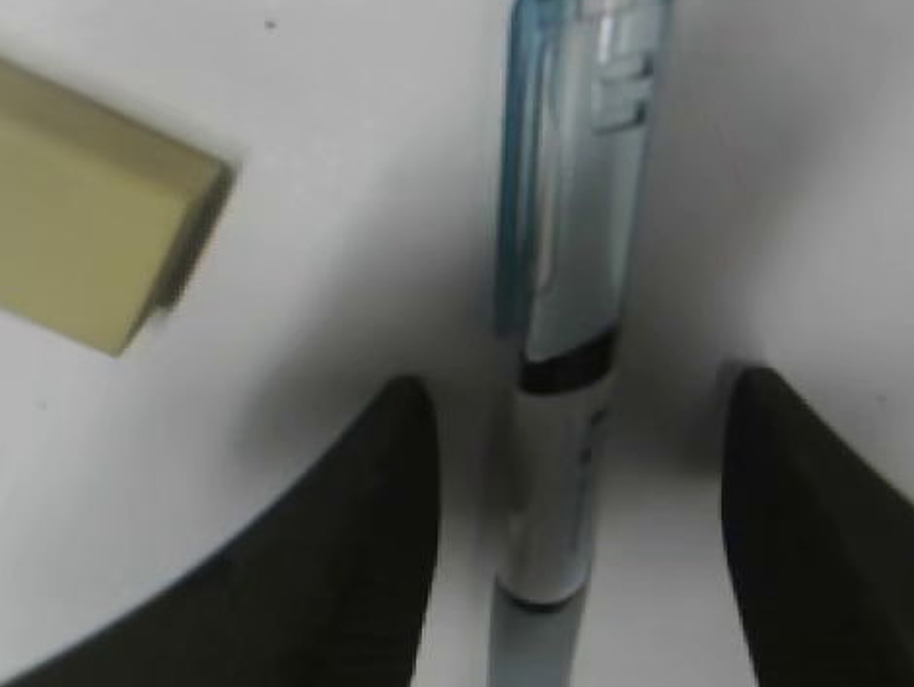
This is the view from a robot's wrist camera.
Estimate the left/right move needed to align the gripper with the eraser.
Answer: 1.9 inches left
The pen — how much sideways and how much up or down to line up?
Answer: 0.1 inches left and 1.2 inches up
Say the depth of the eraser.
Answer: Approx. 3.5 inches
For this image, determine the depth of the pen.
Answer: Approx. 3.8 inches
